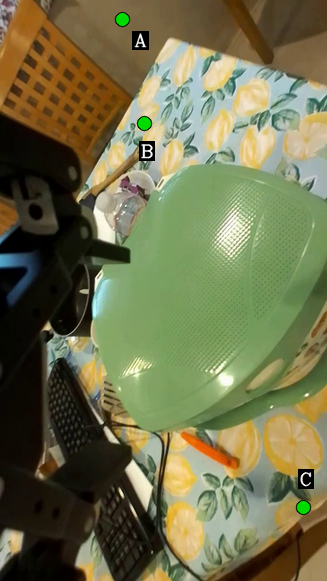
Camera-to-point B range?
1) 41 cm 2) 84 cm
2
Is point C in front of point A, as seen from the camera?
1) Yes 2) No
1
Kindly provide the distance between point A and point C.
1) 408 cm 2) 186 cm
2
